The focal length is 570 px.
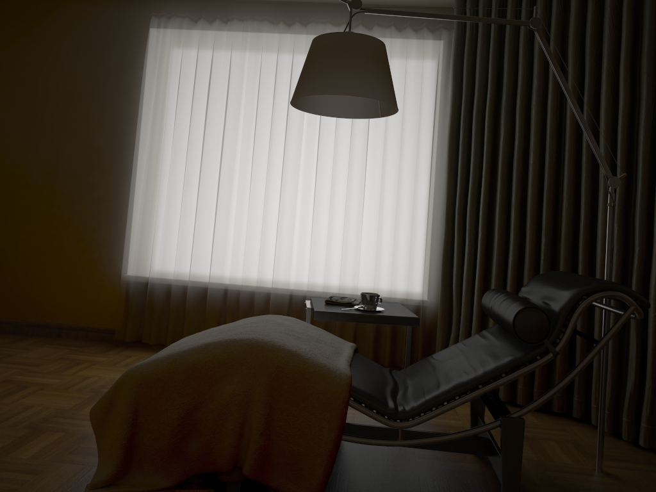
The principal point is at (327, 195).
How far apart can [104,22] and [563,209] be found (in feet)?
10.9

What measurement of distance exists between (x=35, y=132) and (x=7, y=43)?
709 mm

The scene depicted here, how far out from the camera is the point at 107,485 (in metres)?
1.86

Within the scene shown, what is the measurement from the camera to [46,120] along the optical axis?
13.4ft

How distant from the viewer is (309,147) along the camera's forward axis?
3.81 m

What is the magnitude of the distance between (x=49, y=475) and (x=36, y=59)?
10.3ft

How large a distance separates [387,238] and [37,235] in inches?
97.5

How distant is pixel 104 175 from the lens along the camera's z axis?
4013mm

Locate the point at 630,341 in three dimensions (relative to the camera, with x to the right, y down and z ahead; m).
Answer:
(1.44, 0.70, 2.69)

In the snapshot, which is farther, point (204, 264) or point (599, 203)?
point (204, 264)

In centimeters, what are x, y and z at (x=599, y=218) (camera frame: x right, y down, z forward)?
(140, 12, 290)

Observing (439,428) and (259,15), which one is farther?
(259,15)

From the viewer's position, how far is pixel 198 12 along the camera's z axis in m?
4.03

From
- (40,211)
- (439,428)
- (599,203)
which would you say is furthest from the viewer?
(40,211)

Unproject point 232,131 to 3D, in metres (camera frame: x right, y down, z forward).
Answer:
(-0.65, -0.43, 3.85)

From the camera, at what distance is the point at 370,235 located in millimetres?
3761

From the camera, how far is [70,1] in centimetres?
412

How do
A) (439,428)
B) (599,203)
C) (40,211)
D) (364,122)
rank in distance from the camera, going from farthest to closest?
1. (40,211)
2. (364,122)
3. (599,203)
4. (439,428)

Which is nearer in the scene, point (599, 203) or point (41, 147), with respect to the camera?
point (599, 203)

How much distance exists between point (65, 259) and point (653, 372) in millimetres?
3649

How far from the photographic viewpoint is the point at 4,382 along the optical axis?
2883 millimetres

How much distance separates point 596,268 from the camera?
297 cm

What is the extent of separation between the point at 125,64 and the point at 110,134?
0.51 meters
